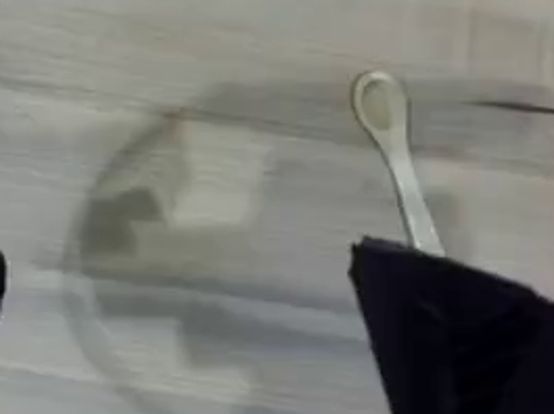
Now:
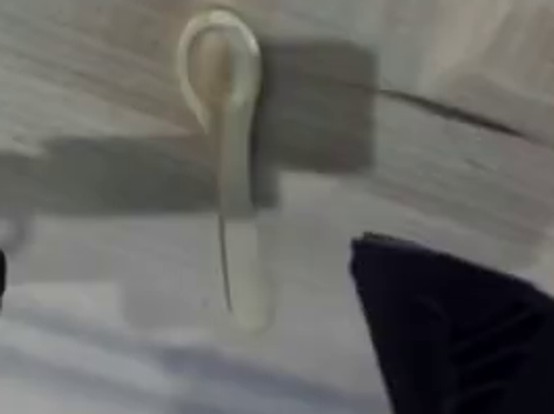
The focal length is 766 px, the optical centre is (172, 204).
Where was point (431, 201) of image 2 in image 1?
[529, 167]
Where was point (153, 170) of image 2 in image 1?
[351, 177]
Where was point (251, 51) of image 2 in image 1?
[399, 93]
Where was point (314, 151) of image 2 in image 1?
[447, 147]
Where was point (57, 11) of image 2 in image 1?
[282, 91]
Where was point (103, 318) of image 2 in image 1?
[335, 290]
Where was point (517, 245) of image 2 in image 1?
out of view
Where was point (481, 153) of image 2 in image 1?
[550, 129]
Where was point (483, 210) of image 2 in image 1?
out of view
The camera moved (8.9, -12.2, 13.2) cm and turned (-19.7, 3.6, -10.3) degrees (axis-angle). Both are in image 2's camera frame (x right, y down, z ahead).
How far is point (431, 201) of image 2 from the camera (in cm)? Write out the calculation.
Match in image 1: (529, 167)
Lens distortion: small
Corrected for the turn = (529, 167) rotated by (19.7, -3.6, 10.3) degrees = (518, -41)
Disparity in y = -41 − 201 = -242 px
Pixels from centre = -41 − 204 = -245 px
Depth = (focal length × move down − pixels from centre × move ahead) / disparity = (766 × (-12.2) − (-245) × 13.2) / (-242) = (-9345.2 − (-3234)) / (-242) = -6111.2 / (-242) = 25.3 cm
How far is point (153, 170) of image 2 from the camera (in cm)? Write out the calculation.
Match in image 1: (351, 177)
Lens distortion: small
Corrected for the turn = (351, 177) rotated by (19.7, -3.6, 10.3) degrees = (338, -66)
Disparity in y = -66 − 170 = -236 px
Pixels from centre = -66 − 204 = -270 px
Depth = (focal length × move down − pixels from centre × move ahead) / disparity = (766 × (-12.2) − (-270) × 13.2) / (-236) = (-9345.2 − (-3564)) / (-236) = -5781.2 / (-236) = 24.5 cm
